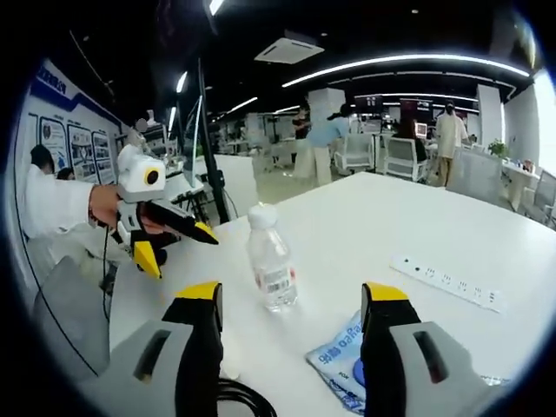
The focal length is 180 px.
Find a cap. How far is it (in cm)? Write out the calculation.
Position in the image: (263, 215)
Edge pixels: (248, 216), (276, 216)
Apparent size = 276 − 248 = 28 px
Real size ≈ 3.2 cm
Depth = focal length × real size ÷ apparent size = 180 × 3.2 ÷ 28 = 20.6 cm
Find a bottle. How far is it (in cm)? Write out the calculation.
Position in the image: (269, 252)
Edge pixels: (251, 262), (290, 252)
Apparent size = √((290 − 251)² + (262 − 252)²) = 40 px
Real size ≈ 4.8 cm
Depth = focal length × real size ÷ apparent size = 180 × 4.8 ÷ 40 = 21.6 cm
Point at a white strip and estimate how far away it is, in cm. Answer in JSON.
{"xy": [387, 60], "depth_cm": 269.0}
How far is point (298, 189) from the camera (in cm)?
304.4
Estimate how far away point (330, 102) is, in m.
4.636
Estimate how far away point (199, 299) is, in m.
0.078
